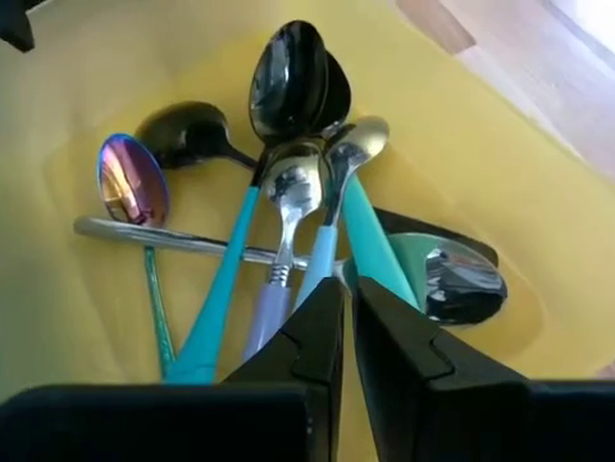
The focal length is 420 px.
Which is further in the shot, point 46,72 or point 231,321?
point 46,72

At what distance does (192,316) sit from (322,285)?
11.1 cm

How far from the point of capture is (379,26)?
0.244m

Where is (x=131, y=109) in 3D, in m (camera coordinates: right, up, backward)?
(-0.106, 0.073, -0.252)

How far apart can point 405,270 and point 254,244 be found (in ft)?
0.241

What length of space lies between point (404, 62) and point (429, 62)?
0.54 inches

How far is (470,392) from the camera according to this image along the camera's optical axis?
1.99 inches

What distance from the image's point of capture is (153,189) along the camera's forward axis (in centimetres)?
21.2

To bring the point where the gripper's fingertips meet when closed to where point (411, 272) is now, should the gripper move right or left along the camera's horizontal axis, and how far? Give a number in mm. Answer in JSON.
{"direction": "right", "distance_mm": 27}

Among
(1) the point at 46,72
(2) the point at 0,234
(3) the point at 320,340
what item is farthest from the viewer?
(1) the point at 46,72

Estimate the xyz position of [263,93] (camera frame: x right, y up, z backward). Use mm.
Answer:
(-21, 67, -202)

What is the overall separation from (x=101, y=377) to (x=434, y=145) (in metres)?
0.191

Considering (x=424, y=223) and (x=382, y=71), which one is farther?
(x=382, y=71)

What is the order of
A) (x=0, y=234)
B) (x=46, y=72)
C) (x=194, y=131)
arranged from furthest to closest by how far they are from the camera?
1. (x=46, y=72)
2. (x=194, y=131)
3. (x=0, y=234)

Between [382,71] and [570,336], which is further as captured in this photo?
[382,71]

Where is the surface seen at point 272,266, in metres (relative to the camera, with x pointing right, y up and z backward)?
(-0.015, -0.015, -0.183)

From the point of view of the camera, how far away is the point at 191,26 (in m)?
0.265

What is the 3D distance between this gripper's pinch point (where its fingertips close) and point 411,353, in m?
0.041

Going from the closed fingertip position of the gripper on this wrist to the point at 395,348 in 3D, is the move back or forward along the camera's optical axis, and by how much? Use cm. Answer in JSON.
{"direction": "back", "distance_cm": 3.4}

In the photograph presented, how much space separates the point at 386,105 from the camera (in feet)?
0.725

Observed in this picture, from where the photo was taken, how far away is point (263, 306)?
175 millimetres

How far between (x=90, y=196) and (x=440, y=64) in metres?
0.205

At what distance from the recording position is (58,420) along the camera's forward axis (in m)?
0.037

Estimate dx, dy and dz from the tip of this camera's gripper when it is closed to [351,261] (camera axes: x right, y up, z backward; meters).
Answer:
(0.006, 0.006, -0.065)

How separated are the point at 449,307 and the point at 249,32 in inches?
8.02

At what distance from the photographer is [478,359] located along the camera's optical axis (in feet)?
0.214

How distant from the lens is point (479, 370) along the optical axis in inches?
2.43
